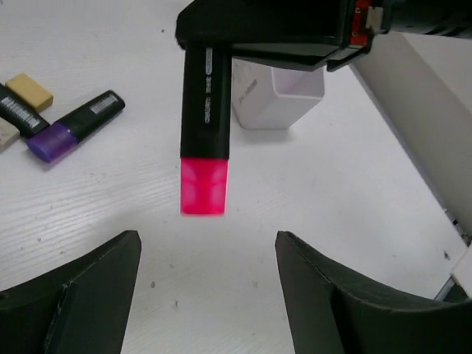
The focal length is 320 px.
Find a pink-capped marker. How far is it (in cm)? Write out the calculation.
Pixel: (205, 136)
Opposite edges: (202, 215), (208, 47)
Size in pixels = √((208 − 202)² + (215 − 47)²) = 168 px
Physical size ≈ 8.9 cm
Depth = focal length × physical size / size in pixels = 320 × 8.9 / 168 = 17.0 cm
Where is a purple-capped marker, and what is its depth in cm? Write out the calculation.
Pixel: (51, 143)
Opposite edges: (69, 113), (85, 138)
Size in pixels = √((85 − 69)² + (138 − 113)²) = 30 px
Physical size ≈ 2.6 cm
Depth = focal length × physical size / size in pixels = 320 × 2.6 / 30 = 27.7 cm
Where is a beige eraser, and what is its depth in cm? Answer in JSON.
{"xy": [22, 84], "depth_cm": 28.3}
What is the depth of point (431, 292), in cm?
47.5
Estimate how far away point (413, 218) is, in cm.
53.5
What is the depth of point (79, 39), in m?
0.348
